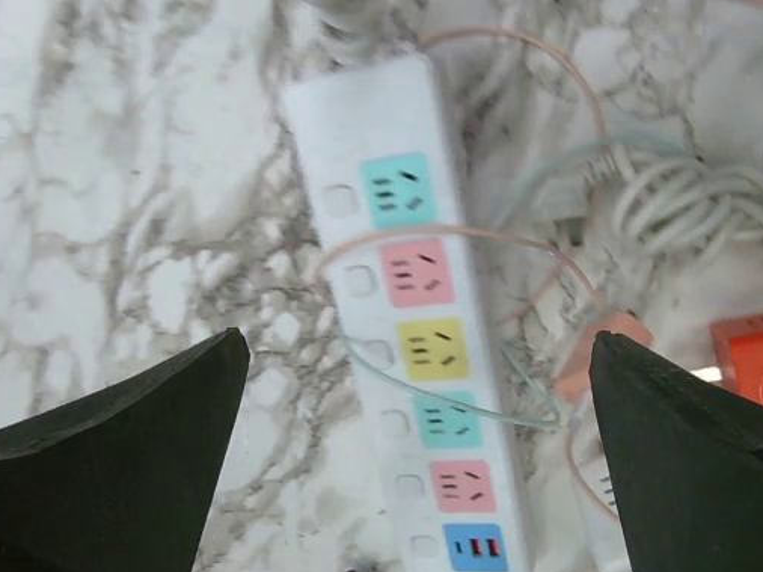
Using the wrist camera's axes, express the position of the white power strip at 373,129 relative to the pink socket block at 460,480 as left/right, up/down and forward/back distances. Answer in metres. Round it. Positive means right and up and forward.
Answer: [-0.04, 0.18, -0.05]
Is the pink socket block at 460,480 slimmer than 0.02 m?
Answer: No.
